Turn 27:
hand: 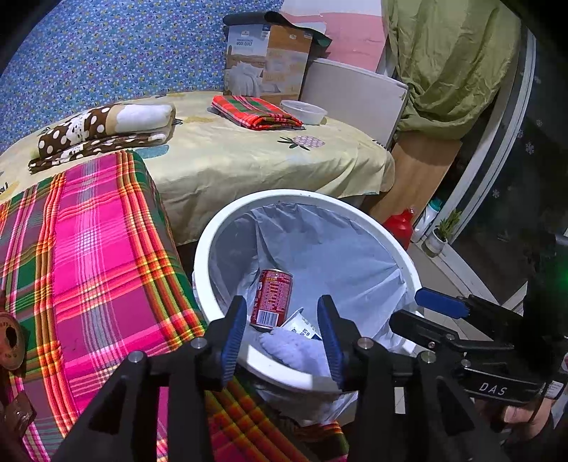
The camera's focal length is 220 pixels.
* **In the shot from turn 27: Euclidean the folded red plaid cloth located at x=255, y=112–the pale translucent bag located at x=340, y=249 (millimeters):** 640
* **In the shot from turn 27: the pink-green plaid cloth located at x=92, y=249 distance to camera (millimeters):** 156
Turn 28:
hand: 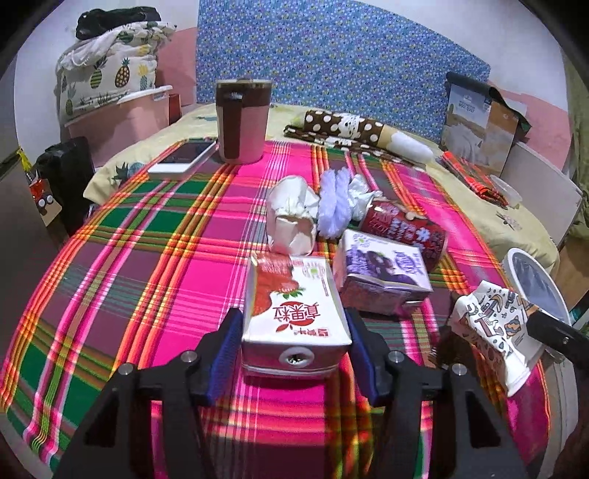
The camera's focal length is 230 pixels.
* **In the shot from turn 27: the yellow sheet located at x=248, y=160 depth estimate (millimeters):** 508
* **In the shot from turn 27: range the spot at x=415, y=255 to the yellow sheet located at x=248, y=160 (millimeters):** 881
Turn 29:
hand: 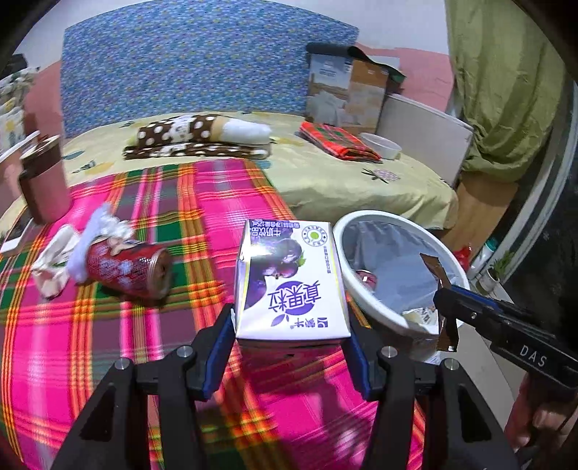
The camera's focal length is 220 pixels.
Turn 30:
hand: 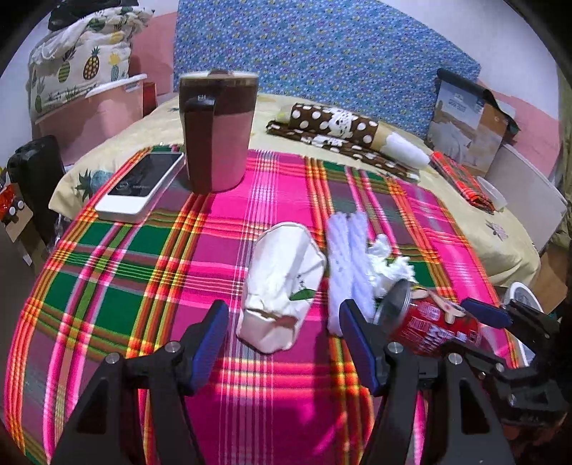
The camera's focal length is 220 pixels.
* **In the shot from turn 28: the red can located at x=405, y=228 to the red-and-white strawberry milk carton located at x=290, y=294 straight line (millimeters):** 126
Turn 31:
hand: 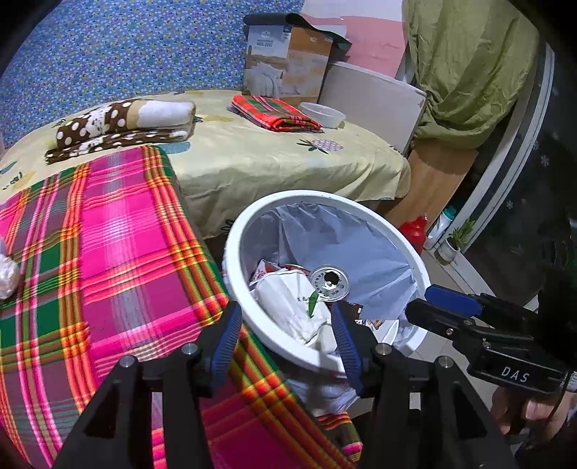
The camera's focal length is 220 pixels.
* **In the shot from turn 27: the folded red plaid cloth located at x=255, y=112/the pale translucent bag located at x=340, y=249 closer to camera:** pale translucent bag
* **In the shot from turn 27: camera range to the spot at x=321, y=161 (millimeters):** 628
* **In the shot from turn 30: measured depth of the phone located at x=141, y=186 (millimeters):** 212
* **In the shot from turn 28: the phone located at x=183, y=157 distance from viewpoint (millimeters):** 312
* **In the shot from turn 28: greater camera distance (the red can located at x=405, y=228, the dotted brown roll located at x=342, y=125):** dotted brown roll
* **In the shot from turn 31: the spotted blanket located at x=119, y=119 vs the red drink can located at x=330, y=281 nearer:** red drink can
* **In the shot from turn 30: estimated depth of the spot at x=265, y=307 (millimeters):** 118
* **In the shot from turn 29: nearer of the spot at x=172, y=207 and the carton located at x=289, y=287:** carton located at x=289, y=287
